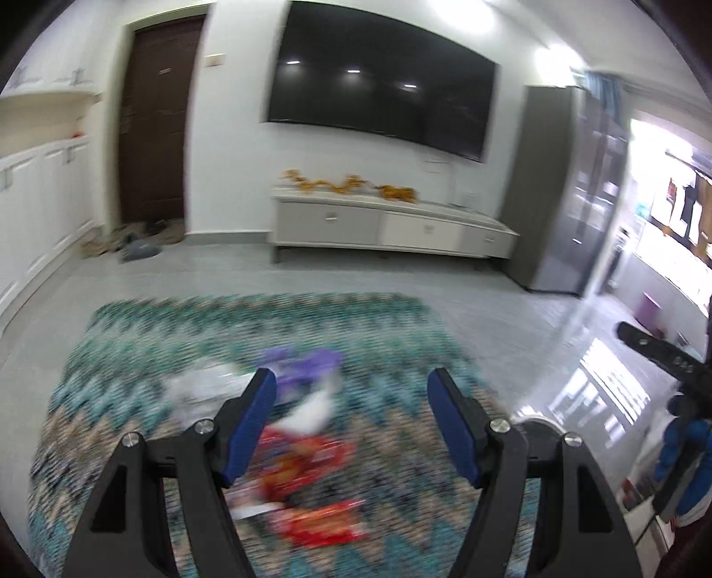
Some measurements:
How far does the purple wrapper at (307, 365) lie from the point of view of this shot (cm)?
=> 29.7
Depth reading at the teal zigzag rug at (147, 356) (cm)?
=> 28.0
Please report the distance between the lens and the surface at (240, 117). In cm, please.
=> 127.9
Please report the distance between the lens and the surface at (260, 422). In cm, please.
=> 9.4
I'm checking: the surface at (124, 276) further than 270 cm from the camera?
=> no
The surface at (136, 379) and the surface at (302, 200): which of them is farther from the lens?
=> surface at (302, 200)
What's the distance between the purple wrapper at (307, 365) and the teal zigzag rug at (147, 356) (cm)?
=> 22.0
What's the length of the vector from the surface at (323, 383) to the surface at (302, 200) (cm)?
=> 130.5
